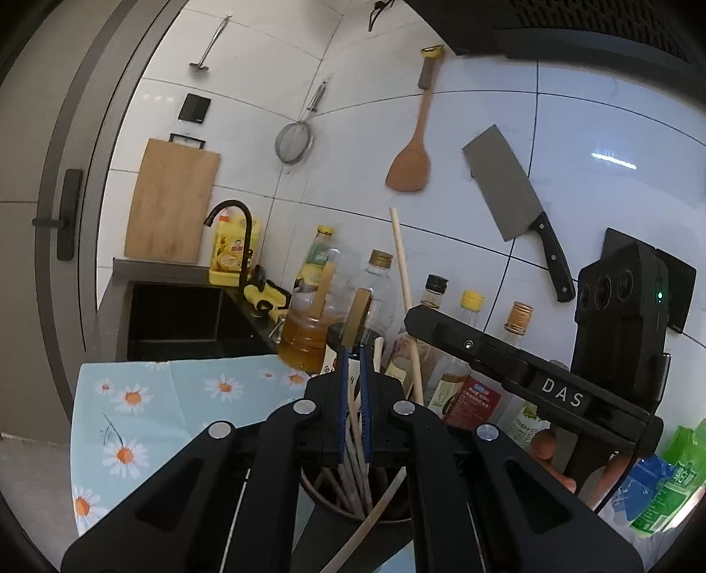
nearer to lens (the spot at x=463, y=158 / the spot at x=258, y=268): The spot at x=463, y=158
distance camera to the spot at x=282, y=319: 65 centimeters
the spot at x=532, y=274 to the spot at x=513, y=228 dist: 7 centimeters
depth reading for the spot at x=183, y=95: 55 centimeters
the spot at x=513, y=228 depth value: 34 centimeters
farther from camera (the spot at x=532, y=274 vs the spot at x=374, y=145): The spot at x=374, y=145
